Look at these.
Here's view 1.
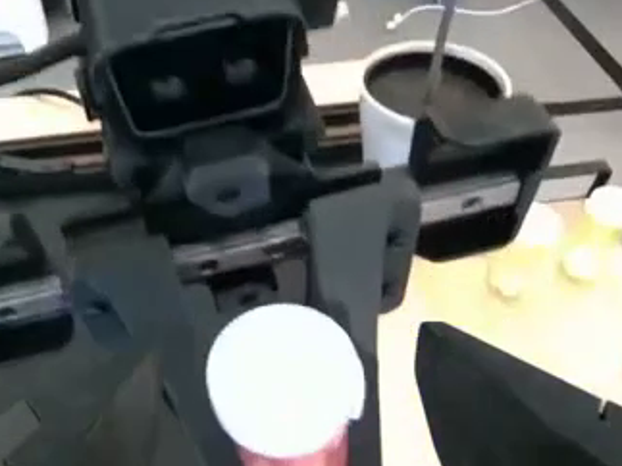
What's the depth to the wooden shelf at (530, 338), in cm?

It's about 38.9 centimeters away.

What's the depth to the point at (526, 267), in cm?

Roughly 42.4 centimeters.

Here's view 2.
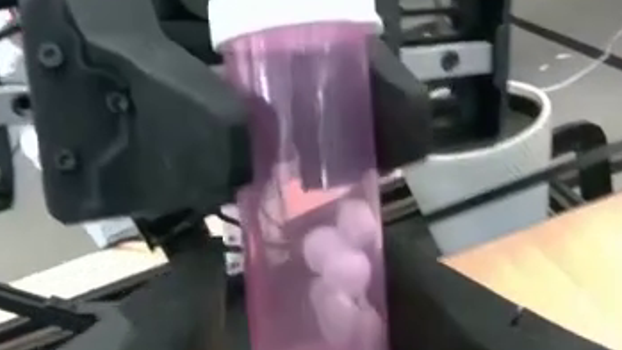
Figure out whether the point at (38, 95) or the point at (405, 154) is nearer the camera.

Going with the point at (405, 154).

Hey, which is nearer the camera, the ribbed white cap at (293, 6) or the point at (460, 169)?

The ribbed white cap at (293, 6) is closer.

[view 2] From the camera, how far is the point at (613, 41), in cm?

Close to 273.6 centimeters.

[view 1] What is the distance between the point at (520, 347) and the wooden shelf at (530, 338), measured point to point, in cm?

They're about 1.0 centimeters apart.

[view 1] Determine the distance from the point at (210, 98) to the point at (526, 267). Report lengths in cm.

~31.6 centimeters

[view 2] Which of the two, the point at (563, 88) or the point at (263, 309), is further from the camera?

The point at (563, 88) is farther.

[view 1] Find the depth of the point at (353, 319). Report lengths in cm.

It's roughly 16.0 centimeters from the lens.

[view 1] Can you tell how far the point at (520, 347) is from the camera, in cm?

That's 38.3 centimeters.

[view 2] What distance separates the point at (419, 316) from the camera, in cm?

Estimated at 8.5 centimeters.

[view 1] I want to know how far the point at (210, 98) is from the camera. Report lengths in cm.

The camera is 15.9 centimeters from the point at (210, 98).

